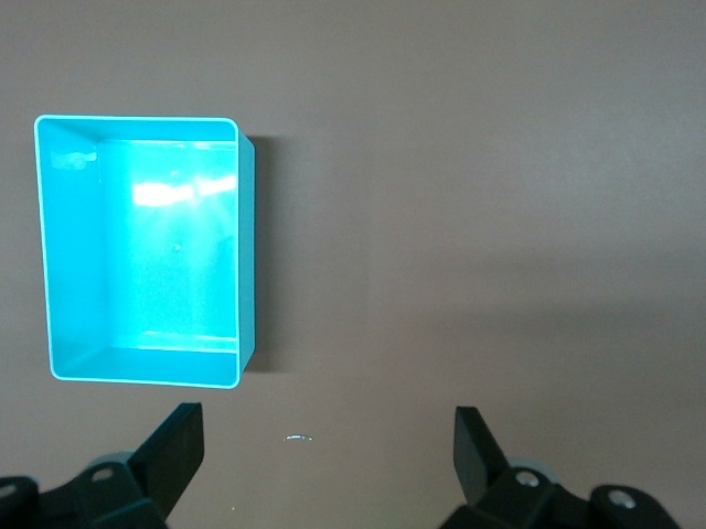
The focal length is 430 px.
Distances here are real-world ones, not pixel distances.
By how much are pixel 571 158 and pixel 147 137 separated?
1.873ft

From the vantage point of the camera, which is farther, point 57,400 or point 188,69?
point 57,400

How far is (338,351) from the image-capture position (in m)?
0.616

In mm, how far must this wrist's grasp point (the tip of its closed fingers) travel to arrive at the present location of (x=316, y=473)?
541

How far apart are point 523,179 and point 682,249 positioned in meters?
0.239

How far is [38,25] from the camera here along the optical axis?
0.572 m

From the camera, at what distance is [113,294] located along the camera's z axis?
0.620 metres

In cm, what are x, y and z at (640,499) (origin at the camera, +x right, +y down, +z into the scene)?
(6.5, 5.3, 9.7)

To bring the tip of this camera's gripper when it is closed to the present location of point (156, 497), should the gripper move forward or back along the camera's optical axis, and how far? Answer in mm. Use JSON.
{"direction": "back", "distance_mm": 46}

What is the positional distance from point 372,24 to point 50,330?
566 millimetres

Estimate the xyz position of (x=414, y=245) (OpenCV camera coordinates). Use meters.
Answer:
(0.080, -0.033, 0.592)

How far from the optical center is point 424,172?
57.8 cm

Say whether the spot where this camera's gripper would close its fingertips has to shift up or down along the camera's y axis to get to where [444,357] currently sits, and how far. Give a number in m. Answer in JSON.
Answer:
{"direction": "down", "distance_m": 0.064}

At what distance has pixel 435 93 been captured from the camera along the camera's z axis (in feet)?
1.848

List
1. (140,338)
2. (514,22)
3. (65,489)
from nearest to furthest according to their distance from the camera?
(65,489) < (514,22) < (140,338)

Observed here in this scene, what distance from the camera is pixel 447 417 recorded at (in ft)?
2.043

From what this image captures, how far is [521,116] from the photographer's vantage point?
563mm

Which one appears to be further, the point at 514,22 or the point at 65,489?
the point at 514,22

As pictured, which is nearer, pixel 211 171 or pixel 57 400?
pixel 211 171

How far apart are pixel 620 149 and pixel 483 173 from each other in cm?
18.2

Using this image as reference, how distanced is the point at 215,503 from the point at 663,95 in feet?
2.825

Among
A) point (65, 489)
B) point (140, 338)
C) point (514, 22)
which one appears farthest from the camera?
point (140, 338)

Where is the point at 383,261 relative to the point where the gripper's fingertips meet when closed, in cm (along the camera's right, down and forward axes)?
(4.8, -7.3, 43.2)

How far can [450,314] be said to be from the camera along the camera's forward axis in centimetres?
60.2

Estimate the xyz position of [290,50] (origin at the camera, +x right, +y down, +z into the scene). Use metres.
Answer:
(-0.087, -0.291, 0.563)

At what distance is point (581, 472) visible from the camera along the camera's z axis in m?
0.625

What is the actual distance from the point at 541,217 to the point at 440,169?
0.499ft
